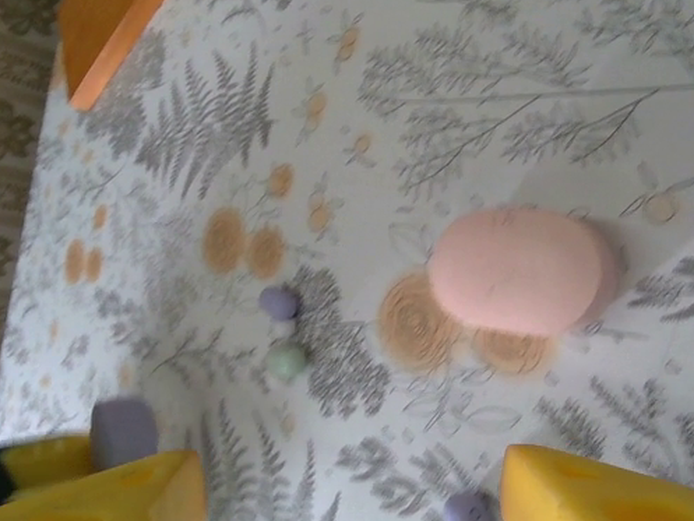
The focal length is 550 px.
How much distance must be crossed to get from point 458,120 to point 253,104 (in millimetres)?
144

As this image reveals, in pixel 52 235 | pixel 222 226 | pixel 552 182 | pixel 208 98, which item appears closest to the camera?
pixel 552 182

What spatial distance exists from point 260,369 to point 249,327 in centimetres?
2.5

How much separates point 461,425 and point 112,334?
0.30 metres

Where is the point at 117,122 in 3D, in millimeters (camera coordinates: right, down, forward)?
(-186, -112, 441)

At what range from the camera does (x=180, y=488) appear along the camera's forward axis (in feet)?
0.27

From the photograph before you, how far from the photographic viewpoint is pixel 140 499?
72 millimetres

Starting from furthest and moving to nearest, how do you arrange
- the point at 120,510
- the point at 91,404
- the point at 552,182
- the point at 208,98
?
the point at 91,404 → the point at 208,98 → the point at 552,182 → the point at 120,510

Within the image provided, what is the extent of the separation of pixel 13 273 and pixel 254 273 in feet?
1.59

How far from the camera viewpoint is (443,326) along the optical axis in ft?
0.72

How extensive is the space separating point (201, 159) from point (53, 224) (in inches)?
9.64

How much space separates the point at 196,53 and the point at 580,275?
308 mm

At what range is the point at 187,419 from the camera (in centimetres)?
32.9

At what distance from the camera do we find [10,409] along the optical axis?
53.5 centimetres

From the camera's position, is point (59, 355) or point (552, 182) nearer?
point (552, 182)

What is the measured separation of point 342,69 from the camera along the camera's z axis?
274mm

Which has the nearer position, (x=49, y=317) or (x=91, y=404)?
(x=91, y=404)

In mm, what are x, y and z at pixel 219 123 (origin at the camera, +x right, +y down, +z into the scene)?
(-80, -86, 342)

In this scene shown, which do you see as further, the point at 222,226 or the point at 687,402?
the point at 222,226

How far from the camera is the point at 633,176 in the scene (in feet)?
0.58

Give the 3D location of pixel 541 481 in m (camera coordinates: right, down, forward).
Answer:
(0.027, 0.031, 0.076)

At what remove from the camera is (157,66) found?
0.41 m

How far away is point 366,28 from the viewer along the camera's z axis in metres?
0.27
